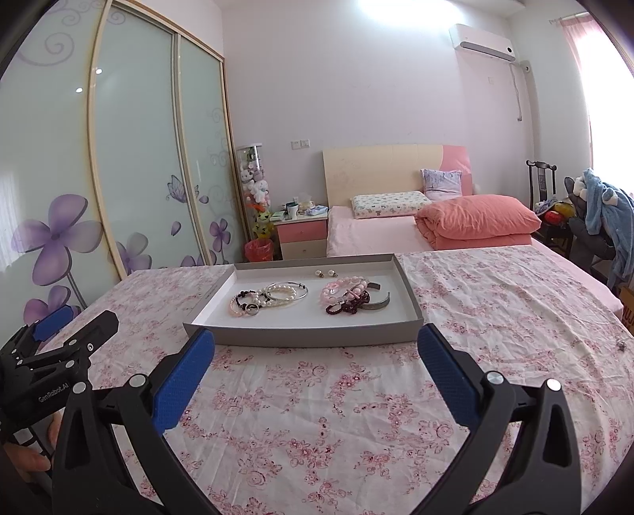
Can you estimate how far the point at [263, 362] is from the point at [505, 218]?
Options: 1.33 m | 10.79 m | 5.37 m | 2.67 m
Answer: 1.33 m
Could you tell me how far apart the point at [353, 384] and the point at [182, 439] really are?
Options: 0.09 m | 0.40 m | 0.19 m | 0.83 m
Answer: 0.19 m
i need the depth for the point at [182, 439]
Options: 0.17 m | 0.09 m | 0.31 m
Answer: 0.17 m
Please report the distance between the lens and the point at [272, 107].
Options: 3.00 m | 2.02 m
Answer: 2.02 m
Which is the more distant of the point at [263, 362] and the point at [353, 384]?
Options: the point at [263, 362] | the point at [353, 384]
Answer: the point at [263, 362]
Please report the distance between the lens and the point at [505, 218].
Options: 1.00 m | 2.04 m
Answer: 1.00 m
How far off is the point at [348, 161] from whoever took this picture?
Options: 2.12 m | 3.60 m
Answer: 2.12 m
